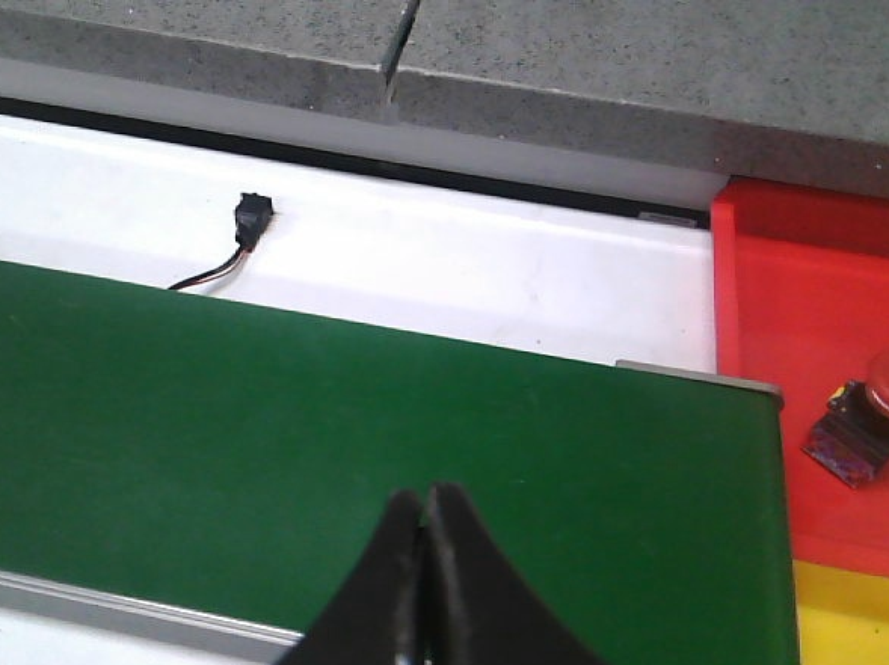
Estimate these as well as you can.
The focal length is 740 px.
The separation between the fingertips and the yellow tray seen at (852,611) measures 33.0 centimeters.
The lateral correction needed for the red button is to the right.
For the fingertips to be even with the red button, the arm must advance 23.1 centimeters.
